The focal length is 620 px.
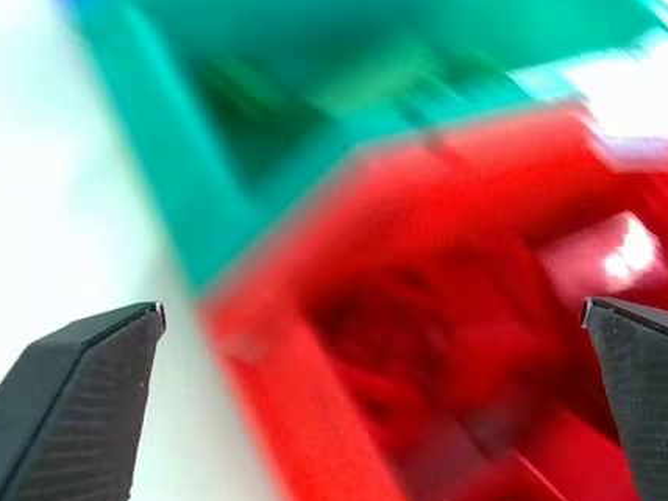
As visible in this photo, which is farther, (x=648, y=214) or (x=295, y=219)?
(x=648, y=214)

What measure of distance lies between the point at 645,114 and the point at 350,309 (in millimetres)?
111

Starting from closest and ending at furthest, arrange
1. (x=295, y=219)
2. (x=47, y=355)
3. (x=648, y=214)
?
(x=47, y=355)
(x=295, y=219)
(x=648, y=214)

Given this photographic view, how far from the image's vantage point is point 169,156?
17.9cm

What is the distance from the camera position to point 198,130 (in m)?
0.18

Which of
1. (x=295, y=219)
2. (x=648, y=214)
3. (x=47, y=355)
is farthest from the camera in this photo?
(x=648, y=214)

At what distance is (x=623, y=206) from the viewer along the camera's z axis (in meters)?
0.21

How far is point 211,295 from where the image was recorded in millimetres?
162

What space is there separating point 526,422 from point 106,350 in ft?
0.44

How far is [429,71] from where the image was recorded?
24.2 cm

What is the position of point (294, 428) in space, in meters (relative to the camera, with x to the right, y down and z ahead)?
(-0.010, 0.044, 0.150)

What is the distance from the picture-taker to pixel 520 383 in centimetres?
18.1

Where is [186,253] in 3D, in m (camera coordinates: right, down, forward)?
(-0.040, 0.001, 0.170)

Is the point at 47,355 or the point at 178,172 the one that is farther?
the point at 178,172

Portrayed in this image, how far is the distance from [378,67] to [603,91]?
82 millimetres

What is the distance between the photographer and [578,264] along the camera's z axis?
19.5 centimetres

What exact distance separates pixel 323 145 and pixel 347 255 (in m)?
0.03

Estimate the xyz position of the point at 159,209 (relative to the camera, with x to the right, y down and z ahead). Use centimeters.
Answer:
(-5.0, -1.2, 18.0)

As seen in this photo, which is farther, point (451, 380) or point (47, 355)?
point (451, 380)

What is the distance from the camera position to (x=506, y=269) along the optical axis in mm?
189

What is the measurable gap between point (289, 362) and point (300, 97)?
11.5cm

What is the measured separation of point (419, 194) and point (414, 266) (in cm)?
3.7

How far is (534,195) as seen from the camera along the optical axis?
184 millimetres
